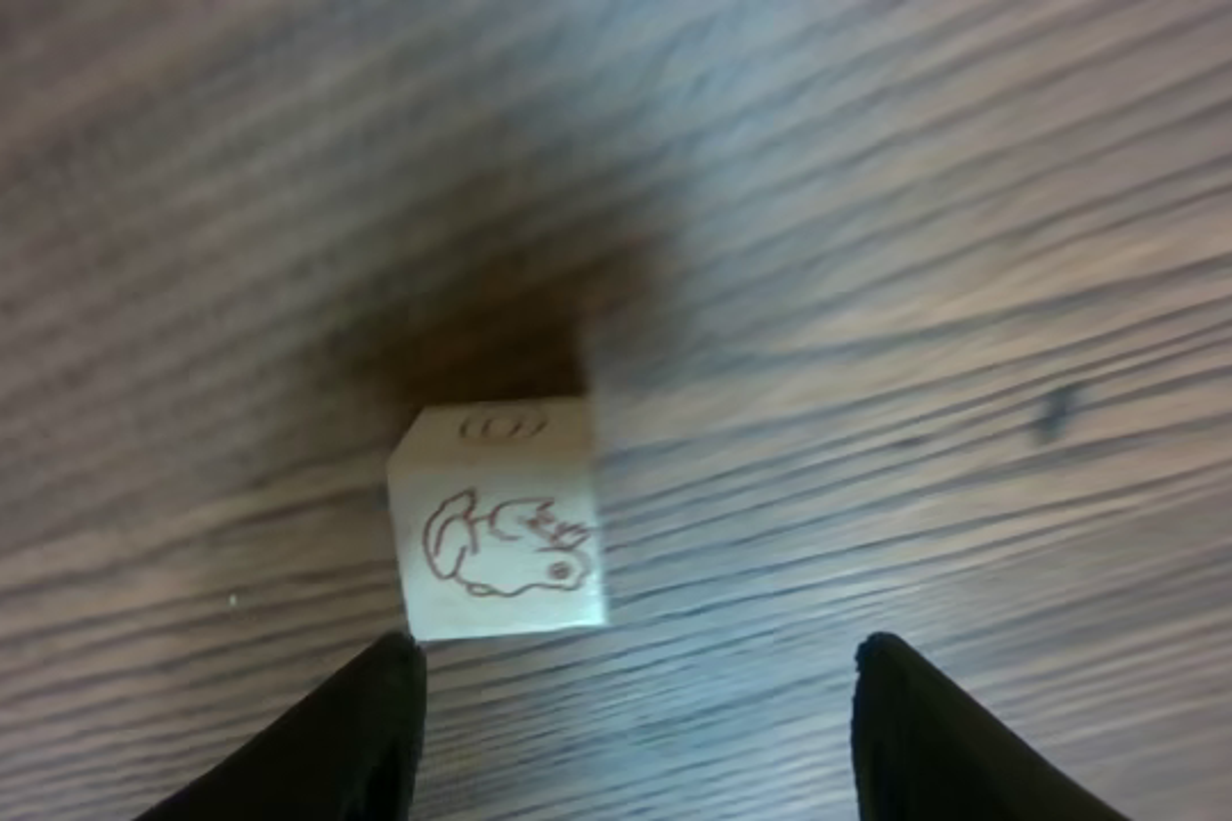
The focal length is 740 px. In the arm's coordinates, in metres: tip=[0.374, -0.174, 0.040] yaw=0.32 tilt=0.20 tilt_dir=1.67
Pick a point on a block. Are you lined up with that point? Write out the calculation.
Block: at (493, 505)
Spot straight below the gripper: (618, 603)
Offset right in the picture ~ -0.018 m
Offset up in the picture ~ 0.016 m
Picture right, in the arm's axes = (cos(yaw), sin(yaw)) = (cos(0.32), sin(0.32)) = (0.949, 0.315)
Picture up, in the arm's axes = (-sin(yaw), cos(yaw)) = (-0.315, 0.949)
Move = offset right * picture right + offset up * picture up = -0.018 * (0.949, 0.315) + 0.016 * (-0.315, 0.949) = (-0.022, 0.010) m
New position = tip + move = (0.374, -0.174) + (-0.022, 0.010) = (0.352, -0.164) m
Length of the move = sqrt((-0.022)**2 + 0.010**2) = 0.024 m
Lined up (within 0.02 m)? 0.024 >= 0.02, so no
